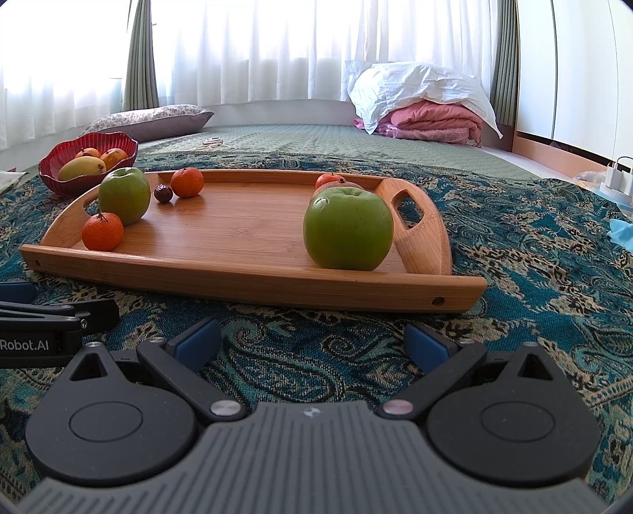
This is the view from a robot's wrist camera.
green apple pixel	(x=124, y=195)
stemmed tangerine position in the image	(x=102, y=231)
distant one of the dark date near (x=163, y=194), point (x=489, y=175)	Point (x=489, y=175).
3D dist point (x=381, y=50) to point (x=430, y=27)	36 cm.
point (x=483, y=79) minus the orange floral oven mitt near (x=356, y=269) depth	No orange floral oven mitt in this image.
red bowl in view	Yes.
